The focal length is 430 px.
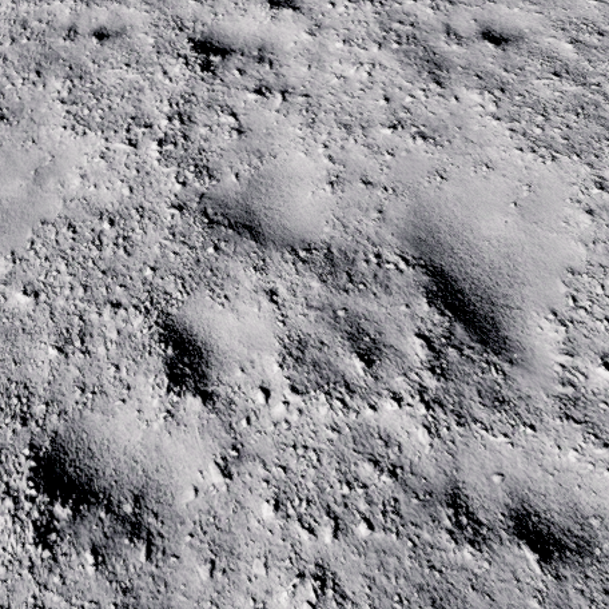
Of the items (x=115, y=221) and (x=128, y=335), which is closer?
(x=128, y=335)

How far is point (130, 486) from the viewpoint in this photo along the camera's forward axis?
261cm

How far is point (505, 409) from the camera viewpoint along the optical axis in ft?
9.04

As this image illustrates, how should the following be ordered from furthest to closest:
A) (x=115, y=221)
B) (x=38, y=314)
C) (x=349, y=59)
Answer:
(x=349, y=59)
(x=115, y=221)
(x=38, y=314)

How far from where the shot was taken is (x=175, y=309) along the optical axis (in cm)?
310

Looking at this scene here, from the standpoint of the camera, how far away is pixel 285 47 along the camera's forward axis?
4212mm

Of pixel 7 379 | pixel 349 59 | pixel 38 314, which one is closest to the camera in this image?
pixel 7 379

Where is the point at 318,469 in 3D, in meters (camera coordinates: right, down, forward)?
(0.07, 0.98, 2.64)

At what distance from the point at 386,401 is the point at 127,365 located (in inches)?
70.1

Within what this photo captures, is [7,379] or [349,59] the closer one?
[7,379]

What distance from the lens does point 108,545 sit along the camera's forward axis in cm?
248

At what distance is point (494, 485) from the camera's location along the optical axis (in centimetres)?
258

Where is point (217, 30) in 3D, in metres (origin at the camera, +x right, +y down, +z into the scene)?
(-0.95, -2.96, 4.39)

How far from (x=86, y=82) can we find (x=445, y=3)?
12.5 feet

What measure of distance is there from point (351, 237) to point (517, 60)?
95.9 inches

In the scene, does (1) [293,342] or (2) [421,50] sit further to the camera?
(2) [421,50]

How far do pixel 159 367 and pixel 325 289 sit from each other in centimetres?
130

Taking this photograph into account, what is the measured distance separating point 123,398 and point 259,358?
967mm

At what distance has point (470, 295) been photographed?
306 cm

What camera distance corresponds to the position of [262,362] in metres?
2.92

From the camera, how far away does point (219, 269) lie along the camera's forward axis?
10.6ft

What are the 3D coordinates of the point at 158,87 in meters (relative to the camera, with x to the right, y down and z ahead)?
(-1.48, -2.18, 4.08)

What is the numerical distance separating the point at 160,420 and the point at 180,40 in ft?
12.9
